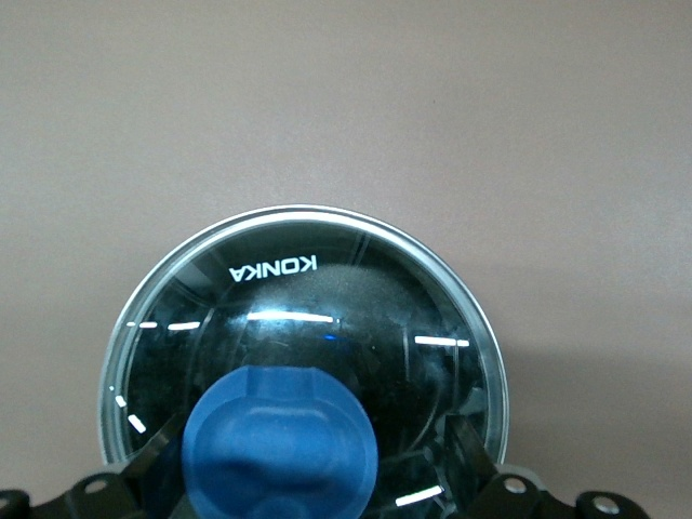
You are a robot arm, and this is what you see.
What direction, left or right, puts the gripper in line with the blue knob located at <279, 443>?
left

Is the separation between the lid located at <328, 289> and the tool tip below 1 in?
no

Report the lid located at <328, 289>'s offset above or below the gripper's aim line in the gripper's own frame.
up 1.9 in

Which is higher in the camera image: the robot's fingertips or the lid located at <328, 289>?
the lid located at <328, 289>

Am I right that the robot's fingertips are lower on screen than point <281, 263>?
yes

